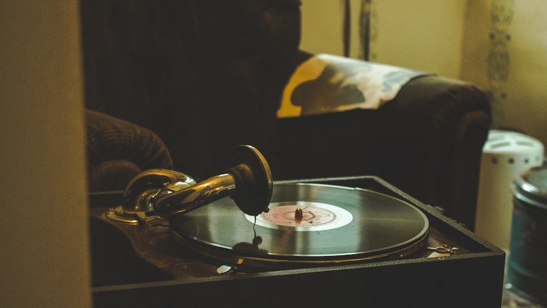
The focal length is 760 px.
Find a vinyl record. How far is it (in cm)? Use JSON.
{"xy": [306, 225], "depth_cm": 76.9}
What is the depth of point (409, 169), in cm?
109.6
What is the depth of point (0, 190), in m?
0.456
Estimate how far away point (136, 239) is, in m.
0.760
